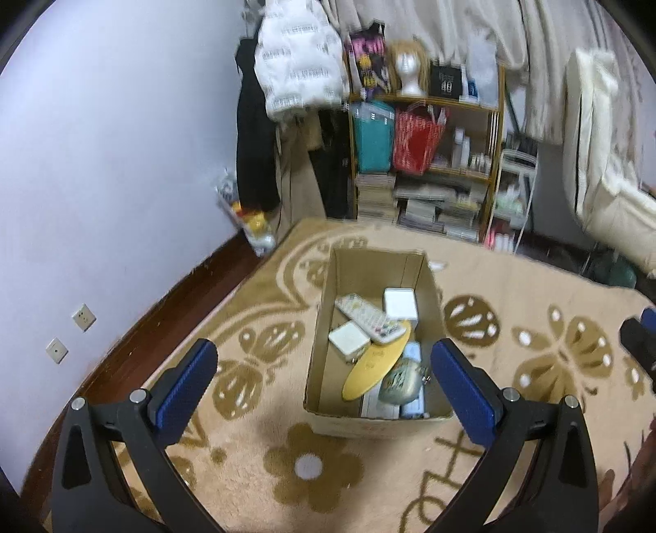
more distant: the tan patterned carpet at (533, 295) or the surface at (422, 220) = surface at (422, 220)
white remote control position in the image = (368, 319)
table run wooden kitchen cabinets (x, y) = not in view
